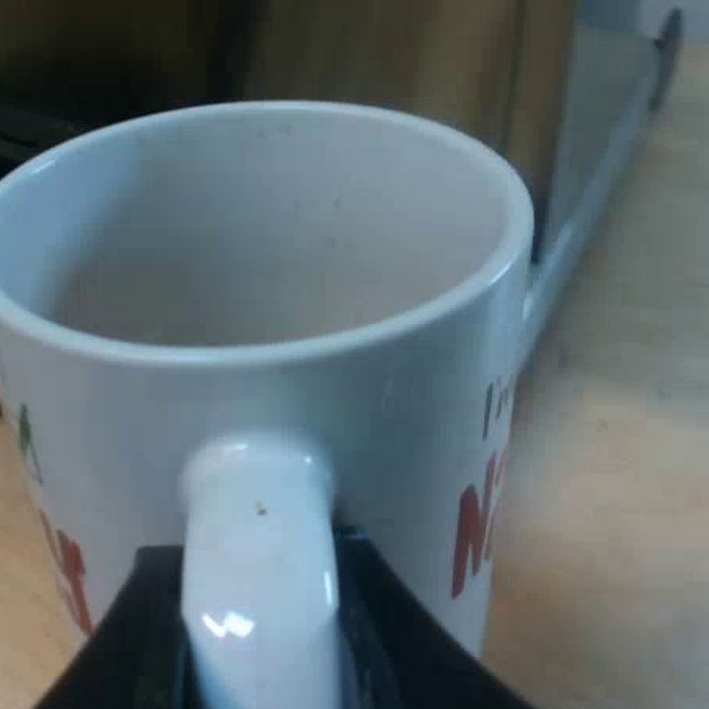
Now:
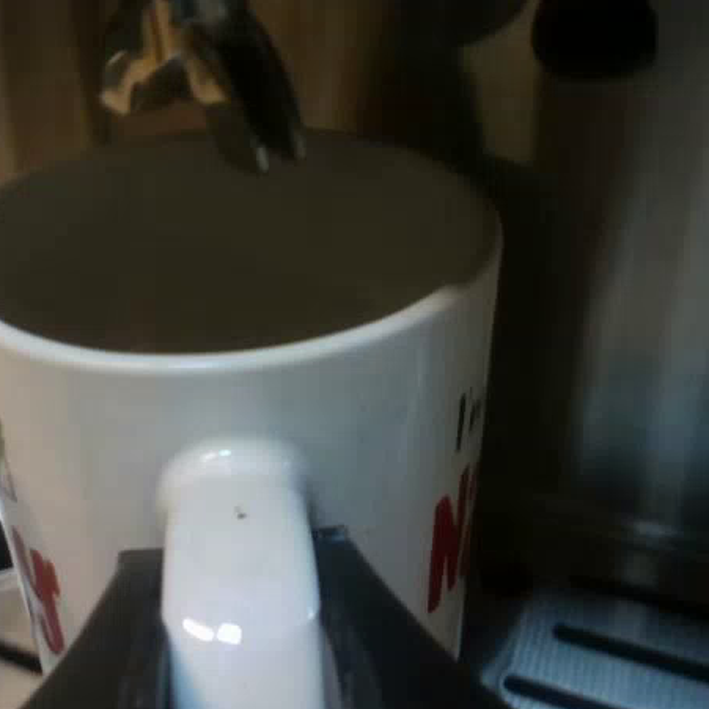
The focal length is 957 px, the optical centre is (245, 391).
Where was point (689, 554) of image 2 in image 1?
hidden
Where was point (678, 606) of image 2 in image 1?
hidden
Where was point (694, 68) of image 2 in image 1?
out of view
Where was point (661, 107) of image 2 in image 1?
out of view
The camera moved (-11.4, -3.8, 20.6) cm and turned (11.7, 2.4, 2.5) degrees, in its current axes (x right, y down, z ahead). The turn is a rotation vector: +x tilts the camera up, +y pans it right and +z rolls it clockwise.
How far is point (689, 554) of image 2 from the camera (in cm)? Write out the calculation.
Same point in image 1: hidden, so can't triangulate
Depth by eye ≈ 20.5 cm
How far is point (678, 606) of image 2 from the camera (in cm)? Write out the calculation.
Same point in image 1: hidden, so can't triangulate
Depth by eye ≈ 19.8 cm
